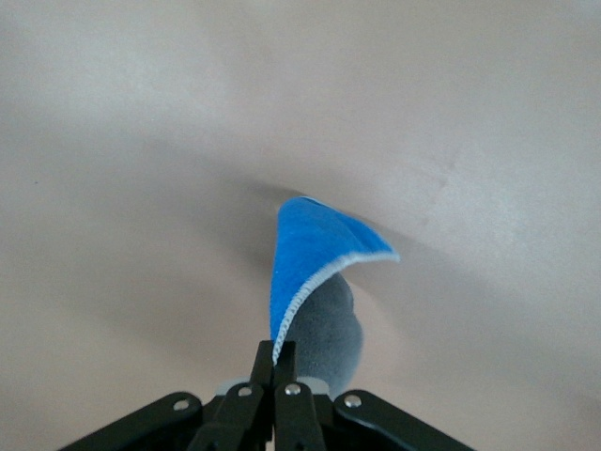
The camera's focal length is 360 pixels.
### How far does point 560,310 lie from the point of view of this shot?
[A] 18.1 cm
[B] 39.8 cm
[B] 39.8 cm

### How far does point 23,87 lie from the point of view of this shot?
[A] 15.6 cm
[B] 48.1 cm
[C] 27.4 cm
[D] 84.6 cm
[B] 48.1 cm

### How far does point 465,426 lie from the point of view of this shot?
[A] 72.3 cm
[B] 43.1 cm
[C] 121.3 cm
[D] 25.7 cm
[B] 43.1 cm

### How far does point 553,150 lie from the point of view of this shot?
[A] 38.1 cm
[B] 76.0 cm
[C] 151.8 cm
[A] 38.1 cm

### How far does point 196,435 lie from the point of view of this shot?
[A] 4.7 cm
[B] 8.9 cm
[B] 8.9 cm

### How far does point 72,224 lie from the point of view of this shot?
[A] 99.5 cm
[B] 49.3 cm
[B] 49.3 cm

